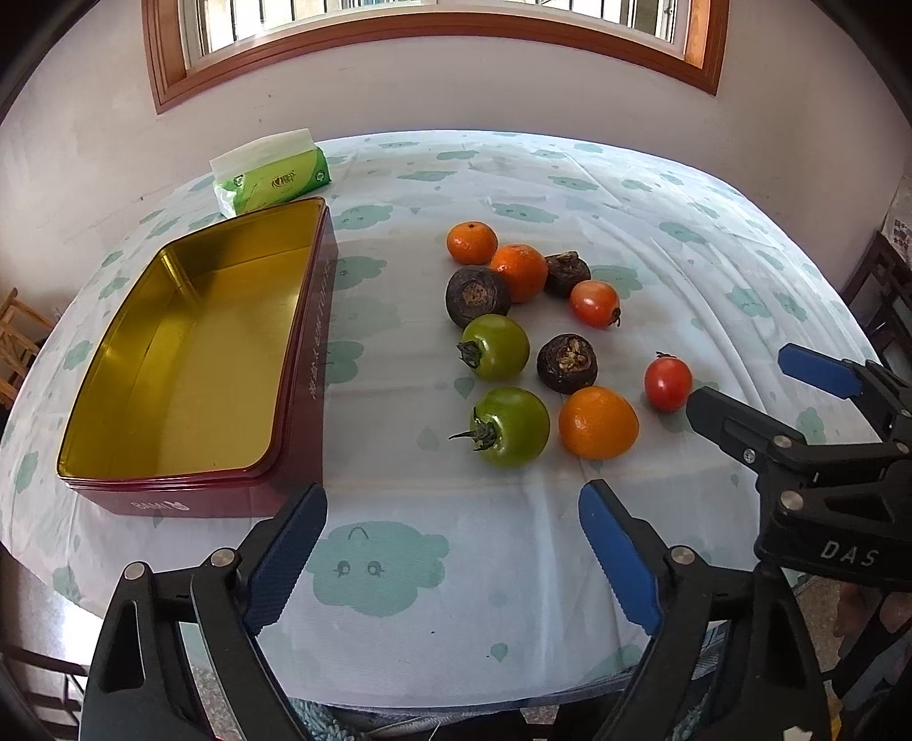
What's the distance between the green tissue pack at (x=277, y=168) and the round green tomato at (x=495, y=343)? Report lengths in meters. Answer in JSON.
=> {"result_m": 0.353}
In this image, which is closer: the round green tomato at (x=495, y=343) or the green tissue pack? Answer in JSON.
=> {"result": "round green tomato"}
Check whether the width of the round green tomato at (x=495, y=343) is under 0.01 m. Answer in JSON.
=> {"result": false}
